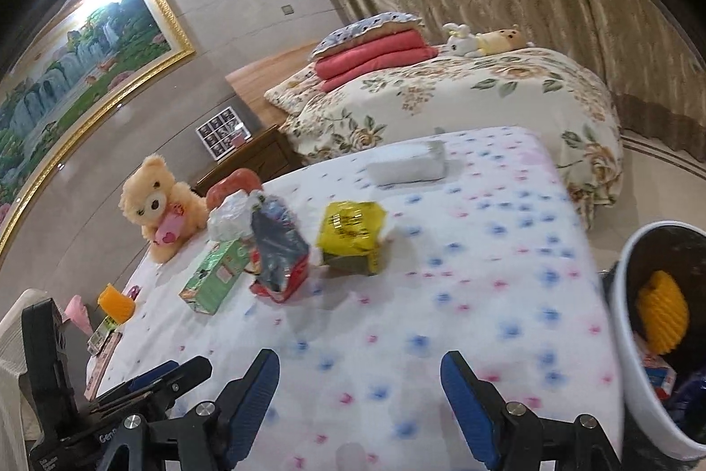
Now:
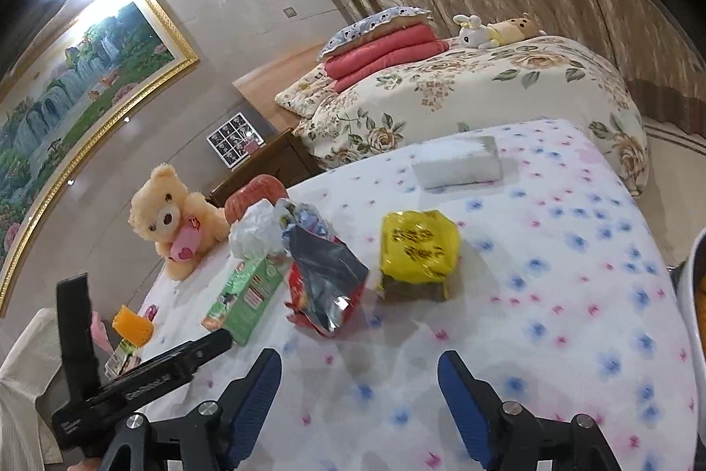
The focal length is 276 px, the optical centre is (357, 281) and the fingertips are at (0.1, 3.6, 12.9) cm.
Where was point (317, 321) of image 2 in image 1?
[271, 289]
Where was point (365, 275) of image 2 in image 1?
[308, 251]
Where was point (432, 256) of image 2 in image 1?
[359, 236]
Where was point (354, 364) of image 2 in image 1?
[296, 323]
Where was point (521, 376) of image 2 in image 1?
[425, 335]
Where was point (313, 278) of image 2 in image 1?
[272, 256]
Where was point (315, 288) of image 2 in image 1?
[272, 263]
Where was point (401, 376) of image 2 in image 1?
[331, 333]
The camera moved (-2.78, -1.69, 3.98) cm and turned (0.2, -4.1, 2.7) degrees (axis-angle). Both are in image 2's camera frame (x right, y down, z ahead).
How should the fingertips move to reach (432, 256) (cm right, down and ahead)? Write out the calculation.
Match in image 1: (359, 236)
Lens distortion: small
Without the rotation = (359, 236) rotated by (-0.2, 4.1, -2.7) degrees = (377, 236)
Parallax in x = 377 - 432 = -55 px
Pixels from centre = 377 - 357 = 20 px
Depth = (focal length * move right - pixels from centre * move ahead) / parallax = (276 * (-2.78) - 20 * 3.98) / (-55) = (-767.28 - 79.6) / (-55) = -846.88 / (-55) = 15.4 cm
Right of the camera = (x - centre x) * depth / focal length = (432 - 357) * 15.4 / 276 = 4.2 cm
Down from the camera = (y - centre y) * depth / focal length = (256 - 281) * 15.4 / 276 = -1.4 cm
Offset = (right, down, depth) - fingertips = (4.2, -1.4, 15.4) - (0.1, 3.6, 12.9) = (4.1, -5.0, 2.5) cm
Between the fingers? no
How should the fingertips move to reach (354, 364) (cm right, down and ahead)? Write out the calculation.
Match in image 1: (296, 323)
Lens distortion: small
Without the rotation = (296, 323) rotated by (-0.2, 4.1, -2.7) degrees = (318, 326)
Parallax in y = 326 - 364 = -38 px
Pixels from centre = 326 - 281 = 45 px
Depth = (focal length * move down - pixels from centre * move ahead) / parallax = (276 * (-1.69) - 45 * 3.98) / (-38) = (-466.44 - 179.1) / (-38) = -645.54 / (-38) = 17.0 cm
Right of the camera = (x - centre x) * depth / focal length = (354 - 357) * 17.0 / 276 = -0.2 cm
Down from the camera = (y - centre y) * depth / focal length = (364 - 281) * 17.0 / 276 = 5.1 cm
Offset = (right, down, depth) - fingertips = (-0.2, 5.1, 17.0) - (0.1, 3.6, 12.9) = (-0.3, 1.5, 4.1) cm
Between the fingers? no
